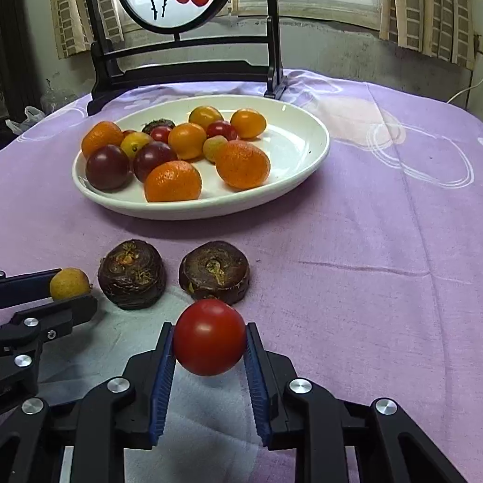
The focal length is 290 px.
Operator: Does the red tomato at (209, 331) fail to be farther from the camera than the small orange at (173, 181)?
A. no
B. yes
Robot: B. yes
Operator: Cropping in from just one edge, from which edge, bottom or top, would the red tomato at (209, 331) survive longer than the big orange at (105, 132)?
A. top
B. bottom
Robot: A. top
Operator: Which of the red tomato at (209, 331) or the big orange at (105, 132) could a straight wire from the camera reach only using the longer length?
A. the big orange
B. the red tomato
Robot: A. the big orange
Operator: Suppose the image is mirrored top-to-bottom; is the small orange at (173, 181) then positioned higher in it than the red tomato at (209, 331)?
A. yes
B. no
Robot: B. no
